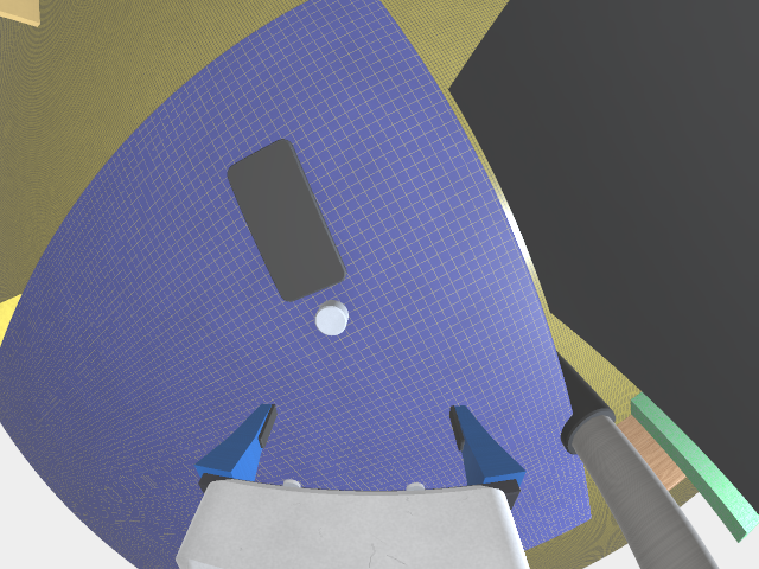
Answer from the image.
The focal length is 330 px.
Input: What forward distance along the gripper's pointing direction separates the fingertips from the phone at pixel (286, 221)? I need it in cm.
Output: About 20.1 cm along the axis.
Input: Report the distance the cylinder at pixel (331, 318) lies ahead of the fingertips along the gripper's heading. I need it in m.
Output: Still 0.186 m.
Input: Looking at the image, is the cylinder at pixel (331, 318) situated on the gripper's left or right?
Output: Left!
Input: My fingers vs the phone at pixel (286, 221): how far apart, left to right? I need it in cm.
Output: Estimate: 8.2 cm left.
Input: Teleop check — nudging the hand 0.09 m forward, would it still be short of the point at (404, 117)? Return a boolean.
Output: True
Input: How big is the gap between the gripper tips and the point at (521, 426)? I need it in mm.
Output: Around 350 mm to the point at (521, 426).
